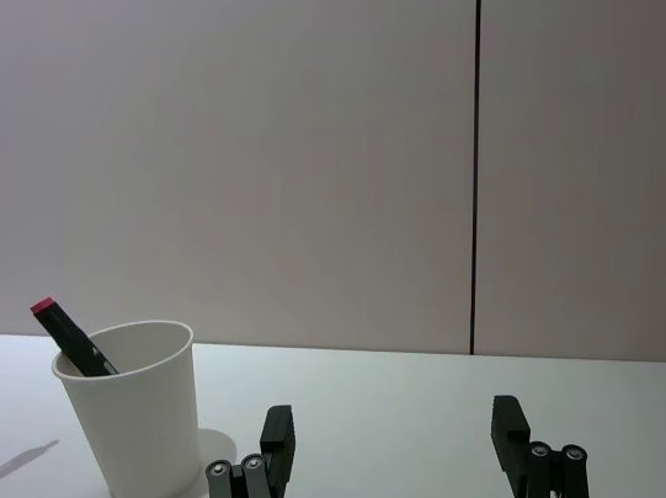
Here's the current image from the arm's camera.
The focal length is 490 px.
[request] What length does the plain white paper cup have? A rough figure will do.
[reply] ~5 inches.
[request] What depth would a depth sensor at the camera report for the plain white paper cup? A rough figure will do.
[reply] ~12 inches.
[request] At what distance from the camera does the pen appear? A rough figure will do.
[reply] ~13 inches.
